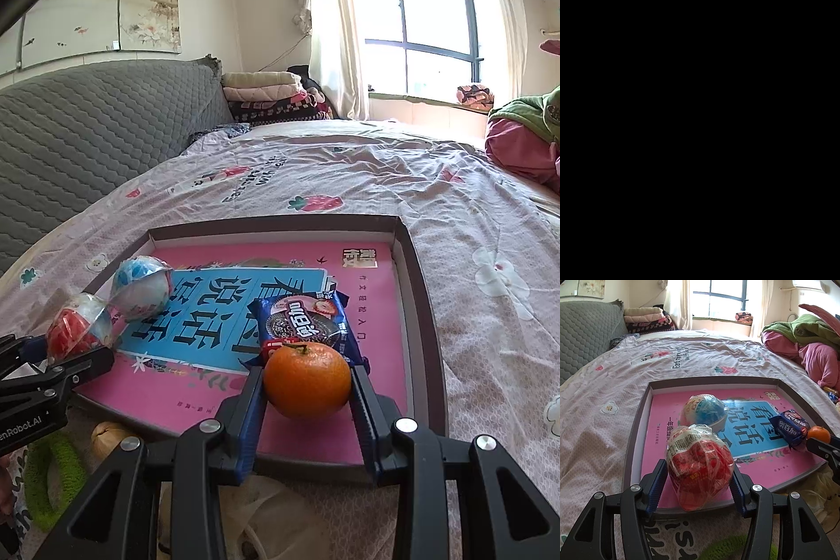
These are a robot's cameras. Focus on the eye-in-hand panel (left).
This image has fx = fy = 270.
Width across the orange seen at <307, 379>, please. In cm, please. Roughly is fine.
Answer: Roughly 4 cm.
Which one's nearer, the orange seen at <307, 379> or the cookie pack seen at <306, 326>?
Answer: The orange, by the look of it.
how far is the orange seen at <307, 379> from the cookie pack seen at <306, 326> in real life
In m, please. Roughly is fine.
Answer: Straight line: 0.05 m.
